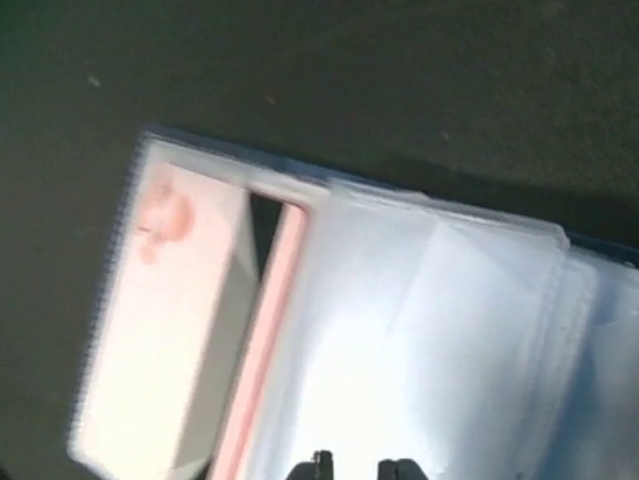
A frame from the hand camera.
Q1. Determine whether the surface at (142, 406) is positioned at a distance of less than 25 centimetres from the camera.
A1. yes

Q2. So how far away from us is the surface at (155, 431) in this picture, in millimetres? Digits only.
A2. 167

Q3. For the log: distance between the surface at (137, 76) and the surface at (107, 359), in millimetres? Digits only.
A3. 86

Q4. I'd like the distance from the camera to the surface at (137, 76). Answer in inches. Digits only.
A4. 7.9

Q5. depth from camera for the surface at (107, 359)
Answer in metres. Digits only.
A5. 0.183

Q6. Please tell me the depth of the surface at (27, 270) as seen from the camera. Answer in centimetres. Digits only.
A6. 22.6

